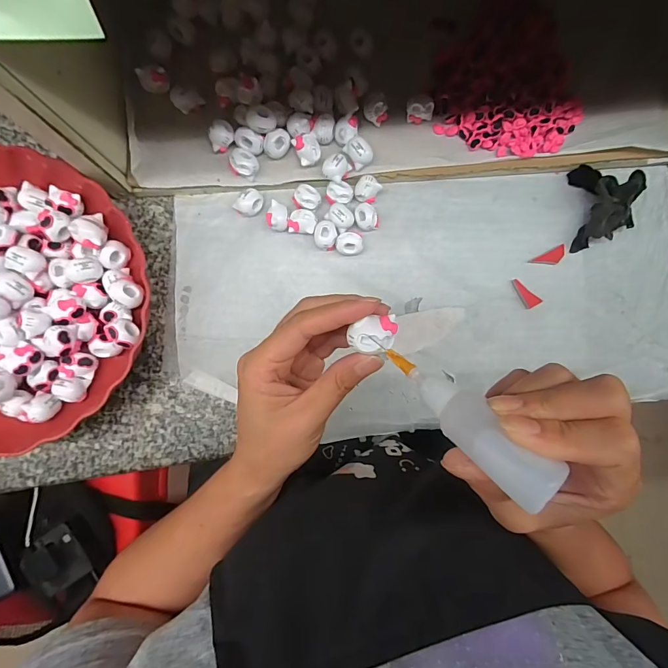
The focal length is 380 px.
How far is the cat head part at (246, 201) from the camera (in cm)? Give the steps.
Edges: (258, 190), (241, 214)
Physical size ≈ 2.7 cm
Size in the image = √((258 - 241)² + (214 - 190)²) = 29 px
Distance from the camera = focal length · physical size / size in the image = 380 · 2.7 / 29 = 35.4 cm
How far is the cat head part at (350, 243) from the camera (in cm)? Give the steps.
Edges: (335, 243), (363, 243)
Physical size ≈ 2.7 cm
Size in the image = 363 - 335 = 28 px
Distance from the camera = focal length · physical size / size in the image = 380 · 2.7 / 28 = 36.6 cm
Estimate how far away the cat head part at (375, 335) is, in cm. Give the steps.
Edges: (346, 333), (397, 332)
Physical size ≈ 2.6 cm
Size in the image = √((397 - 346)² + (333 - 332)²) = 51 px
Distance from the camera = focal length · physical size / size in the image = 380 · 2.6 / 51 = 19.4 cm
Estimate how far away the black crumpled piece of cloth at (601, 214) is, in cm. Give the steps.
Edges: (582, 164), (582, 250)
Physical size ≈ 8.4 cm
Size in the image = 250 - 164 = 86 px
Distance from the camera = focal length · physical size / size in the image = 380 · 8.4 / 86 = 37.1 cm
